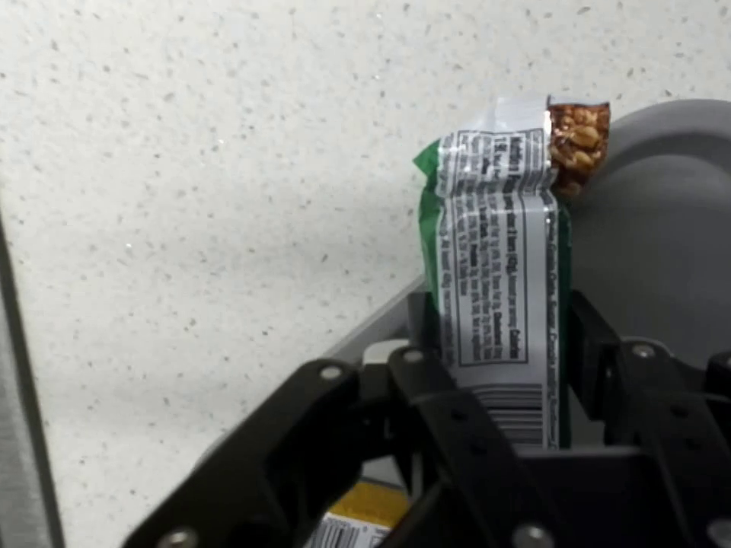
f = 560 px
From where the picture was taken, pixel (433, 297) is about 16.0 cm away.
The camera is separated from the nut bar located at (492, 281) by 14.8 cm.
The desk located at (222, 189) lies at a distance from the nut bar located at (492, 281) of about 12.4 cm.
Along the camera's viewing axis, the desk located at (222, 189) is 22.5 cm out.
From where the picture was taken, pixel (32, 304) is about 24.6 cm away.
